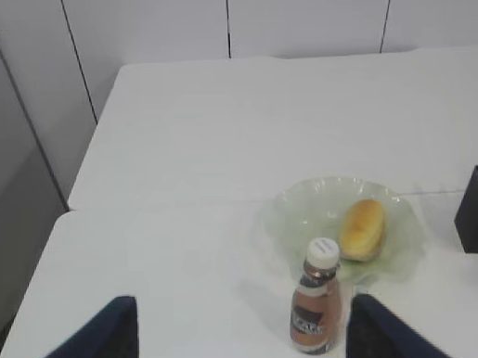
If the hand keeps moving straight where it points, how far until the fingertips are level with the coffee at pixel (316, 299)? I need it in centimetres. 32.4 centimetres.
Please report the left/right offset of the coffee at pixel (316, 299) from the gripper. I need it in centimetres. Right: 8.5 centimetres.
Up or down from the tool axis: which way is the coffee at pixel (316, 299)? Down.
